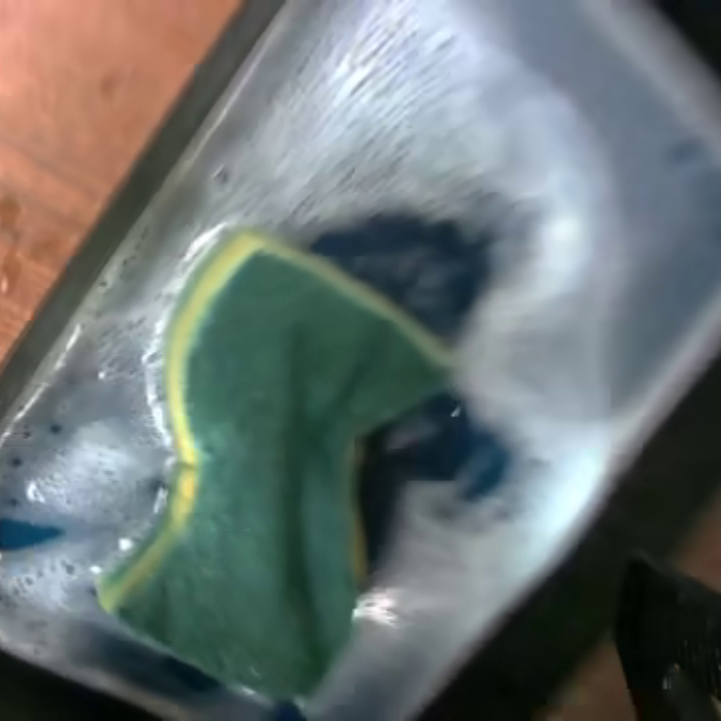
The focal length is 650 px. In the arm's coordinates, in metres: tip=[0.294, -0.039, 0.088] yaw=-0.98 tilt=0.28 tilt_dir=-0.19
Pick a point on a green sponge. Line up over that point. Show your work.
Green sponge: at (301, 361)
Going straight down, the gripper lands at: (232, 427)
Error right in the picture ≈ 0.017 m
Error up in the picture ≈ 0.018 m
Picture right, in the arm's axes = (cos(yaw), sin(yaw)) = (cos(-0.98), sin(-0.98)) = (0.557, -0.830)
Picture up, in the arm's axes = (-sin(yaw), cos(yaw)) = (0.830, 0.557)
Move = error right × picture right + error up × picture up = 0.017 × (0.557, -0.830) + 0.018 × (0.830, 0.557) = (0.024, -0.004) m
New position = tip + move = (0.294, -0.039) + (0.024, -0.004) = (0.318, -0.043) m
Length of the move = √(0.024² + (-0.004)²) = 0.024 m
Lined up already (within 0.02 m)? 0.024 ≥ 0.02, so no
